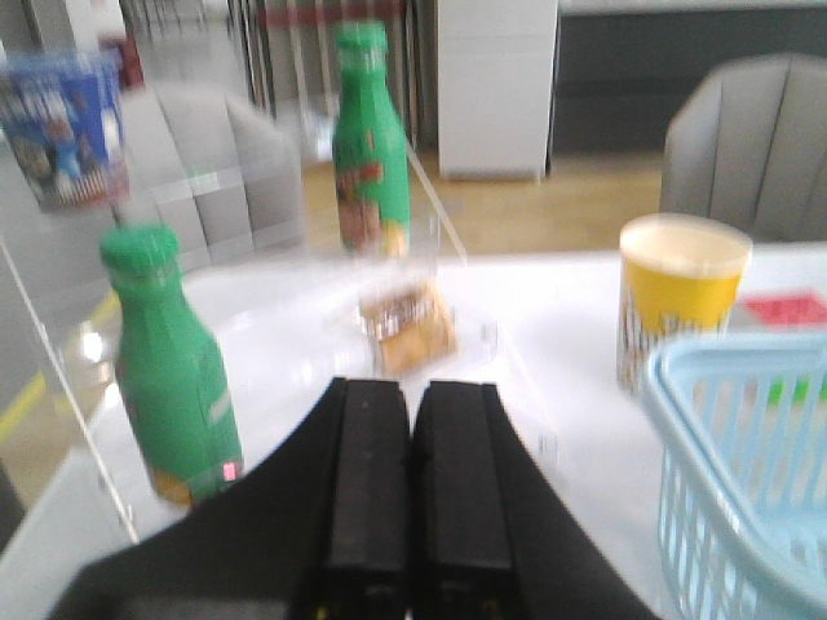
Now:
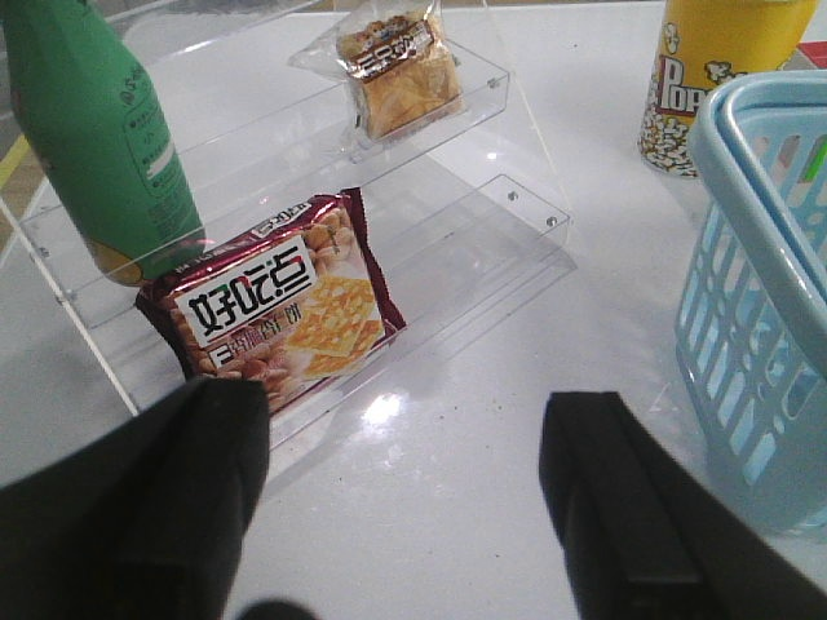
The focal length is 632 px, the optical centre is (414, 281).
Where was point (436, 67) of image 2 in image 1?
[437, 324]
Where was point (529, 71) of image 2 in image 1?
[517, 308]
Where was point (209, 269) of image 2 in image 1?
hidden
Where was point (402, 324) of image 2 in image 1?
hidden
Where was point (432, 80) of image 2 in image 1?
[434, 333]
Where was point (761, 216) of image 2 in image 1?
[693, 458]
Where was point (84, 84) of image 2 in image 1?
[174, 354]
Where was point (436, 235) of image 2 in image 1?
hidden
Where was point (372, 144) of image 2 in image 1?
hidden
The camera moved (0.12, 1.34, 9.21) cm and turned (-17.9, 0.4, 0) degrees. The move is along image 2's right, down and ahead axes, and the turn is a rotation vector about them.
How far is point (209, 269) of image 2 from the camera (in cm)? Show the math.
In image 1: hidden, so can't triangulate
Depth ≈ 35.3 cm
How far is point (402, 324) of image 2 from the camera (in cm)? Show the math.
In image 1: hidden, so can't triangulate
Depth ≈ 46.5 cm
